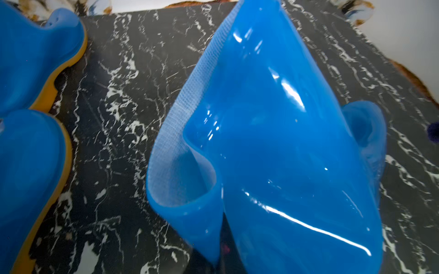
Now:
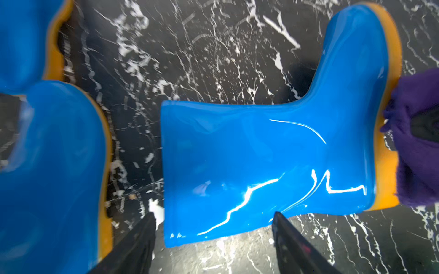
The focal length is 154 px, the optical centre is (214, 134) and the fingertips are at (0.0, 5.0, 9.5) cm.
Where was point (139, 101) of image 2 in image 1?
[110, 137]
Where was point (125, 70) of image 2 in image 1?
[106, 109]
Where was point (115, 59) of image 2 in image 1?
[101, 100]
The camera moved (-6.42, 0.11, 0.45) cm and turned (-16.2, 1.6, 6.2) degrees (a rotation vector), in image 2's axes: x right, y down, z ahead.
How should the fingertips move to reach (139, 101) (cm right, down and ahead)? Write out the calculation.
In image 1: (110, 137)
Lens distortion: small
Without the rotation = (110, 137) rotated by (16.2, -1.6, -6.2) degrees = (99, 104)
Disparity in x = 99 − 139 = -40 px
Pixels from centre = 99 − 214 = -115 px
Depth = (focal length × move right − pixels from centre × move ahead) / disparity = (154 × (-6.42) − (-115) × 0.45) / (-40) = (-988.68 − (-51.75)) / (-40) = -936.93 / (-40) = 23.4 cm
Right of the camera ≈ -11.4 cm
Down from the camera ≈ -4.6 cm
Offset = (right, down, depth) − fingertips = (-11.4, -4.6, 23.4) − (0.0, 5.0, 9.5) = (-11.4, -9.6, 13.9) cm
Between the fingers? no
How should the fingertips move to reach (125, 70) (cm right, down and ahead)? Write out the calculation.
In image 1: (106, 109)
Lens distortion: small
Without the rotation = (106, 109) rotated by (16.2, -1.6, -6.2) degrees = (85, 74)
Disparity in x = 85 − 125 = -40 px
Pixels from centre = 85 − 214 = -129 px
Depth = (focal length × move right − pixels from centre × move ahead) / disparity = (154 × (-6.42) − (-129) × 0.45) / (-40) = (-988.68 − (-58.05)) / (-40) = -930.63 / (-40) = 23.3 cm
Right of the camera ≈ -13.6 cm
Down from the camera ≈ -9.0 cm
Offset = (right, down, depth) − fingertips = (-13.6, -9.0, 23.3) − (0.0, 5.0, 9.5) = (-13.6, -14.0, 13.8) cm
Between the fingers? no
